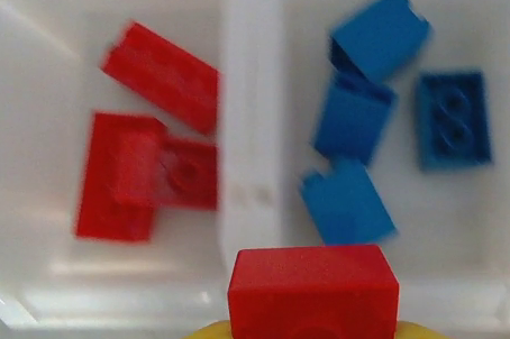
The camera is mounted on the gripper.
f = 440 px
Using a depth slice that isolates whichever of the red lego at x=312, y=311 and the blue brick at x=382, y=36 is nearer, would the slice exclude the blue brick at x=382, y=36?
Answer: Yes
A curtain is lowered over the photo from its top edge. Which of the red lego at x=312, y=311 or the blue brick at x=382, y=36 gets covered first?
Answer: The blue brick
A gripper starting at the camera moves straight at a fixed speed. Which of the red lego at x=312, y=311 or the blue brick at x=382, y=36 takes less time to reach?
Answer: The red lego
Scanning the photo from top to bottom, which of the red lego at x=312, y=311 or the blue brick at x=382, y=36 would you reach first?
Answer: The blue brick
